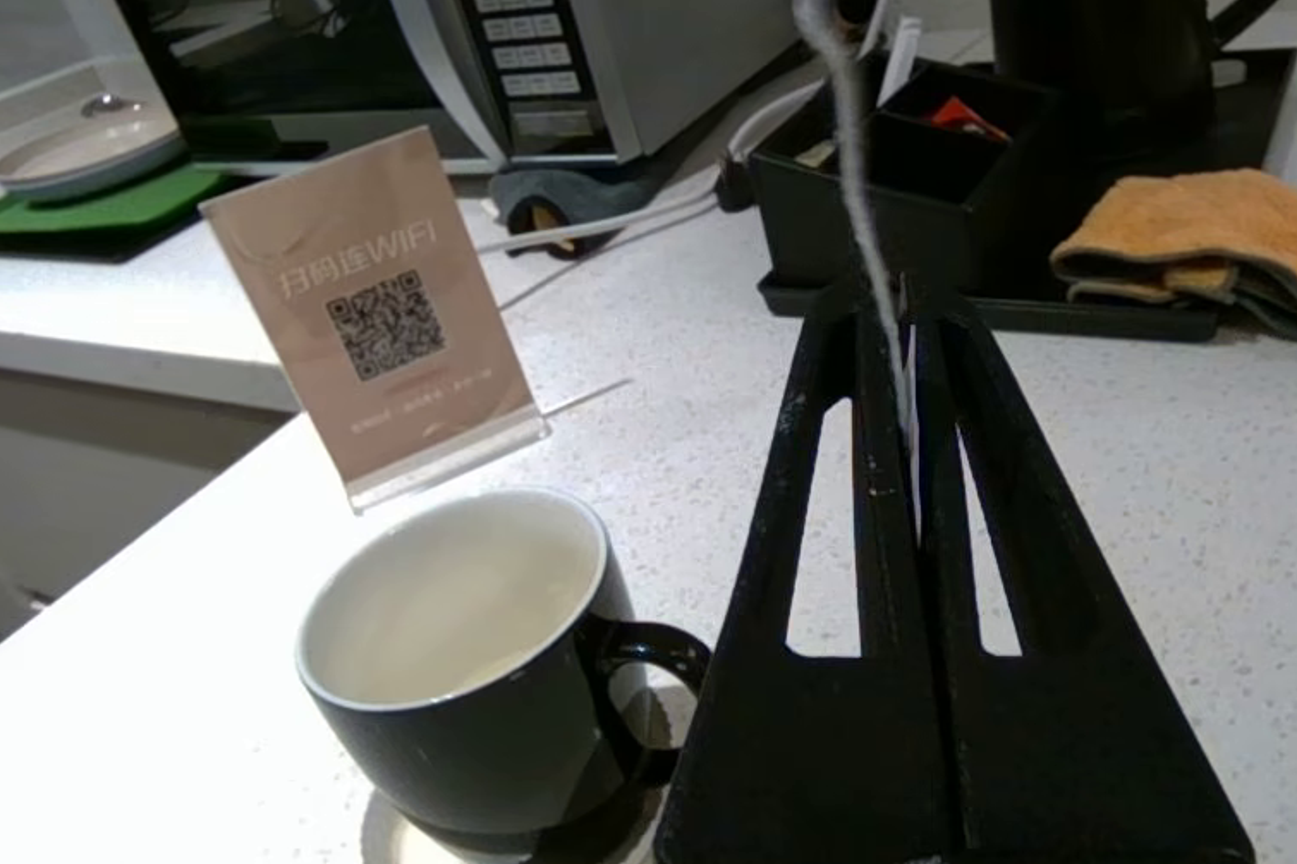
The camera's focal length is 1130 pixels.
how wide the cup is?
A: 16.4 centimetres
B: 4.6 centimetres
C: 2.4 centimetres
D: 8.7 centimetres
D
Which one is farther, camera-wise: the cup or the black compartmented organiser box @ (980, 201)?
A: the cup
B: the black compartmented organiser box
B
